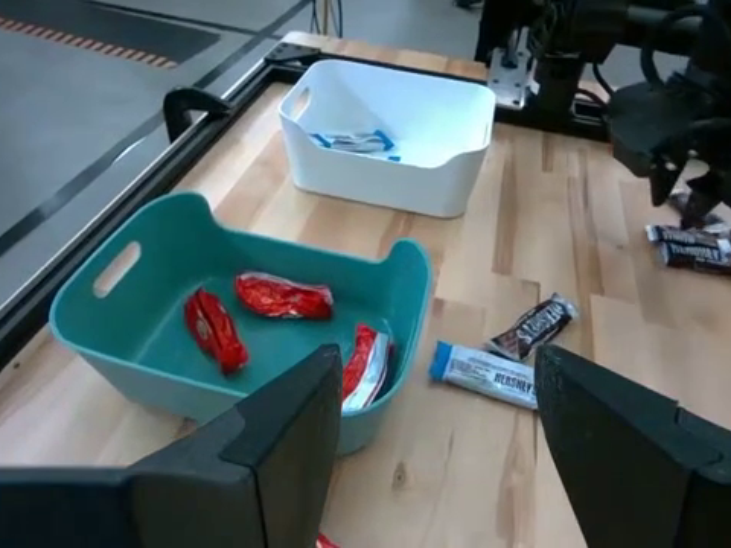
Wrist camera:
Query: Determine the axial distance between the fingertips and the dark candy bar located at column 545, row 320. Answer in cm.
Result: 25.5
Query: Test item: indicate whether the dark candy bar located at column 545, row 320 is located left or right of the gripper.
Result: right
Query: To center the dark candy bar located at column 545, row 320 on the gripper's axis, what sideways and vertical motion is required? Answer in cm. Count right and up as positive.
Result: [10.6, -10.7]
